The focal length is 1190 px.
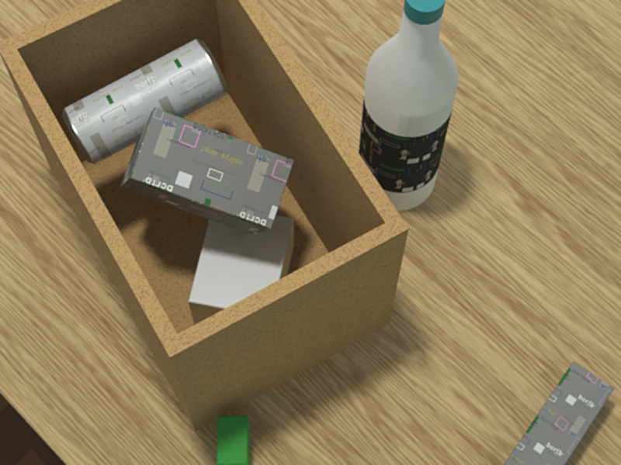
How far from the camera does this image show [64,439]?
3.435 ft

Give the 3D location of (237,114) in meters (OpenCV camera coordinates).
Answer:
(-0.071, -0.116, 1.172)

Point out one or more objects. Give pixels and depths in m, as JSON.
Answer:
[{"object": "can", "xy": [138, 97], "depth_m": 0.986}]

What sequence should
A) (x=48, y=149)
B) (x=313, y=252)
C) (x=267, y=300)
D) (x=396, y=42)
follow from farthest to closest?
(x=313, y=252)
(x=48, y=149)
(x=396, y=42)
(x=267, y=300)

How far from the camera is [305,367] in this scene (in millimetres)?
1064

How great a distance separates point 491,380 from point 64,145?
0.433 meters

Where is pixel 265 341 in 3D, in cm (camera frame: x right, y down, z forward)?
(-3.6, 8.5, 93.5)

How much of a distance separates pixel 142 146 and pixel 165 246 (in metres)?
0.179

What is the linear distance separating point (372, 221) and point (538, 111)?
0.332 metres

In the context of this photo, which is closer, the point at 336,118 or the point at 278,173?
the point at 278,173

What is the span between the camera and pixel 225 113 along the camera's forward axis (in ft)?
3.847

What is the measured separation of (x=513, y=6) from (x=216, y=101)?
322 mm

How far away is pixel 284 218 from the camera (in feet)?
3.481

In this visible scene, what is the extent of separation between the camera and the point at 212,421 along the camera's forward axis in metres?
1.052

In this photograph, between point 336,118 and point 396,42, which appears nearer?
point 396,42

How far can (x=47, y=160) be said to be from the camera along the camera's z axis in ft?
3.682

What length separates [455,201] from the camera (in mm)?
1140

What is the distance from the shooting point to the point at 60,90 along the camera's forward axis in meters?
1.028
